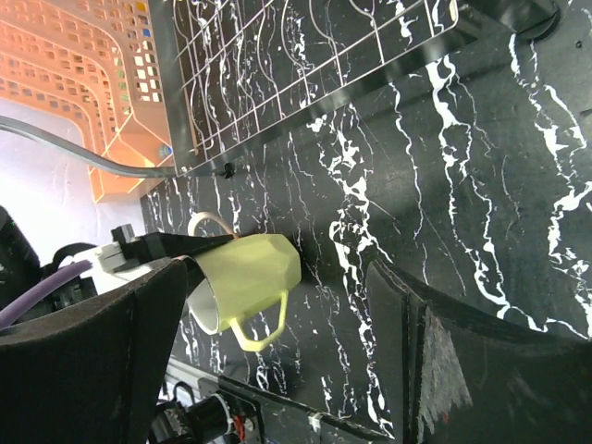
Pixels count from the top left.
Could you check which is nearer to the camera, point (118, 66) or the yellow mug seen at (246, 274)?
the yellow mug seen at (246, 274)

